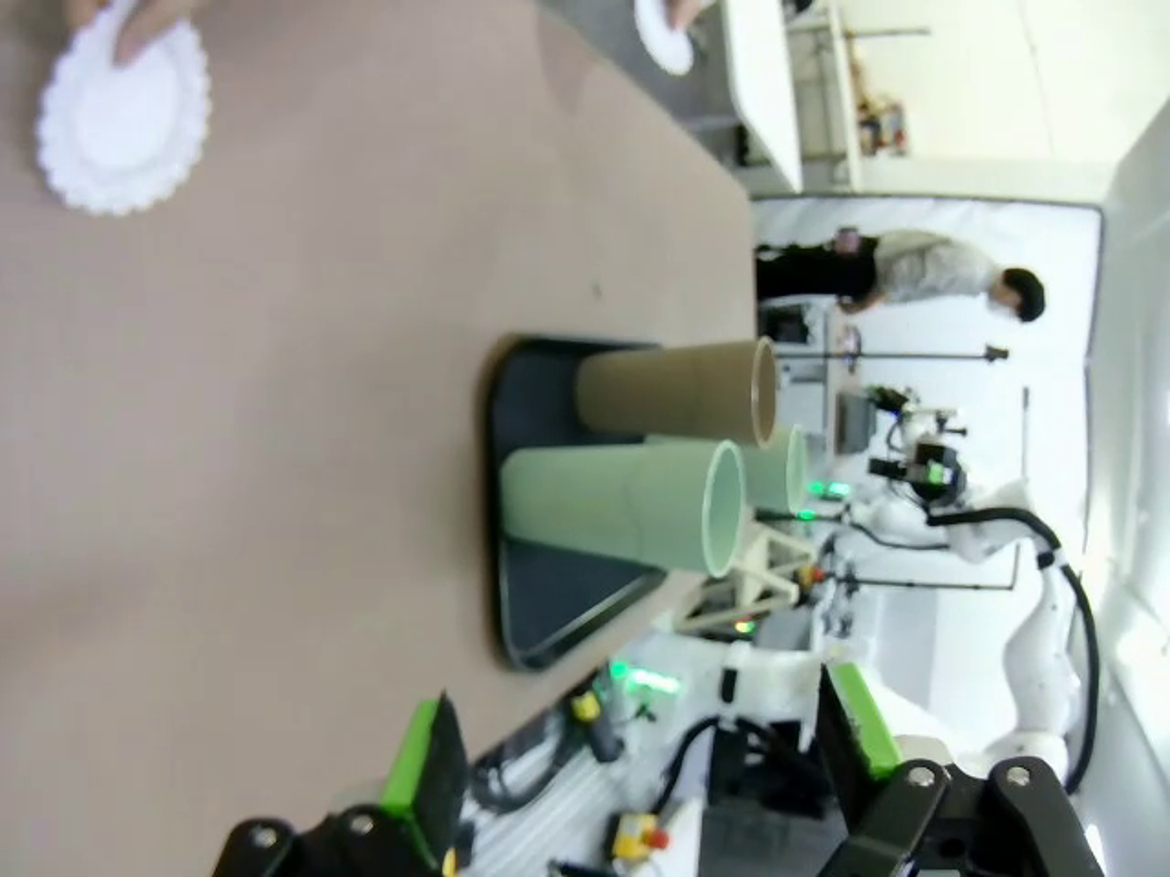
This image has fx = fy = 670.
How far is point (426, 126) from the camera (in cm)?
38.4
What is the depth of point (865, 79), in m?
3.70
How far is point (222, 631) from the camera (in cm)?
27.8
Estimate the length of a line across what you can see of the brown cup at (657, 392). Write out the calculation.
Physical size: about 16.7 cm
Edges: (576, 392), (776, 392)
Apparent size = 776 - 576 = 200 px
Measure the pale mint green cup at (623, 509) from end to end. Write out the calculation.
Physical size: about 17.0 cm
Edges: (501, 509), (743, 509)
Apparent size = 743 - 501 = 242 px
